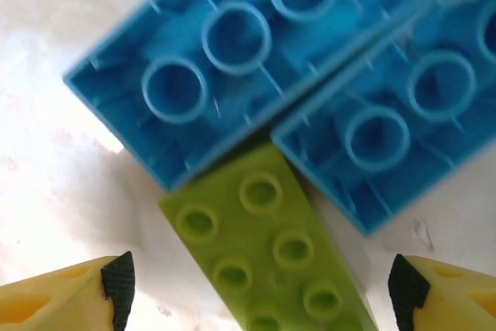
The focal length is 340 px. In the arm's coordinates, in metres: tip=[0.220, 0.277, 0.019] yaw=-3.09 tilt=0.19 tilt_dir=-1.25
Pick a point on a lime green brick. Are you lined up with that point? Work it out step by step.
Lime green brick: pixel (245, 221)
Going straight down, the gripper lands at: (260, 273)
Gap right in the picture ~ -0.003 m
Gap up in the picture ~ 0.020 m
Picture right, in the arm's axes = (cos(yaw), sin(yaw)) = (cos(-3.09), sin(-3.09)) = (-0.999, -0.052)
Picture up, in the arm's axes = (-sin(yaw), cos(yaw)) = (0.052, -0.999)
Move = gap right * picture right + gap up * picture up = -0.003 * (-0.999, -0.052) + 0.020 * (0.052, -0.999) = (0.004, -0.020) m
Target = tip + move = (0.220, 0.277) + (0.004, -0.020) = (0.224, 0.257) m
Length of the move = sqrt(0.004**2 + (-0.020)**2) = 0.02040 m
Lined up (within 0.02 m)? 0.02040 >= 0.02, so no
